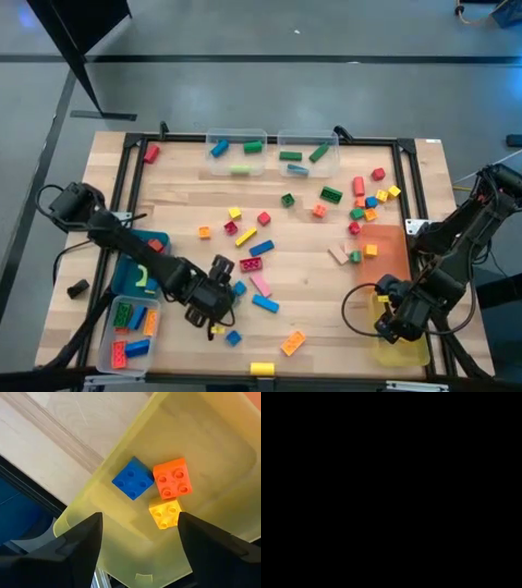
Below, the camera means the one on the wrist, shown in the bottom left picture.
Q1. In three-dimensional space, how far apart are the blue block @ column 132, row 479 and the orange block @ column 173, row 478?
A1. The 3D distance between the blue block @ column 132, row 479 and the orange block @ column 173, row 478 comes to 0.039 metres.

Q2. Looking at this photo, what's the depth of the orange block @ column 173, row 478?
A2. Seen from the camera, the orange block @ column 173, row 478 lies at a depth of 0.166 metres.

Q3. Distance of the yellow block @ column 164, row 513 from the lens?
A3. Seen from the camera, the yellow block @ column 164, row 513 lies at a depth of 0.187 metres.

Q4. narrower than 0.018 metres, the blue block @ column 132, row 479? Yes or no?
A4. no

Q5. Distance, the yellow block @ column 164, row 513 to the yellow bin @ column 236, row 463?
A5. A straight line from the yellow block @ column 164, row 513 to the yellow bin @ column 236, row 463 would be 0.084 metres long.

